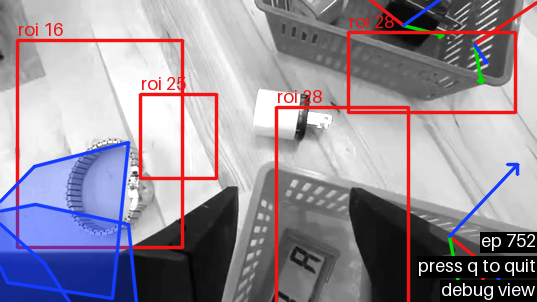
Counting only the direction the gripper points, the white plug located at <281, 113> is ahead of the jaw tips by 0.074 metres.
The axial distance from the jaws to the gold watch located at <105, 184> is 0.073 metres.
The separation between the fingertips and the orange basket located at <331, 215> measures 0.085 metres.
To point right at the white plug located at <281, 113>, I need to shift 0.002 metres left and 0.018 metres up.
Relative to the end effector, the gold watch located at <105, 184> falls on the left.
